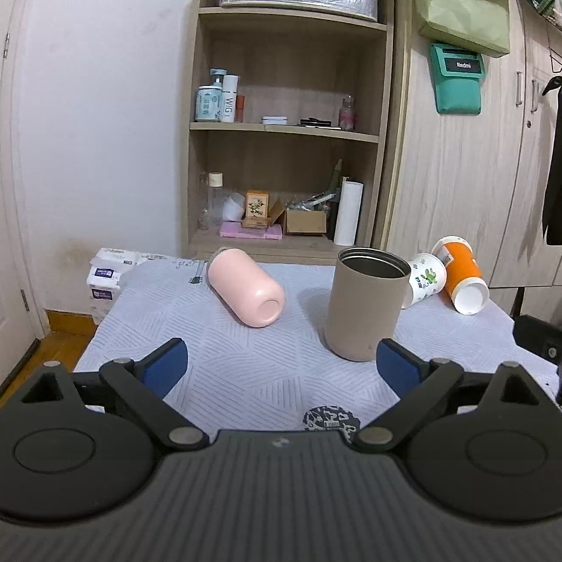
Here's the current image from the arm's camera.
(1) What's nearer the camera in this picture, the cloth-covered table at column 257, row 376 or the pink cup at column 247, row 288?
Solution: cloth-covered table
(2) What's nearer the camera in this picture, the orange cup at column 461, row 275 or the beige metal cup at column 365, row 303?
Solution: beige metal cup
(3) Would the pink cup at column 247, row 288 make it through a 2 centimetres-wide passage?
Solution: no
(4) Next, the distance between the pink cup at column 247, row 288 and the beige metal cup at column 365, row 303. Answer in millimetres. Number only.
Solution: 132
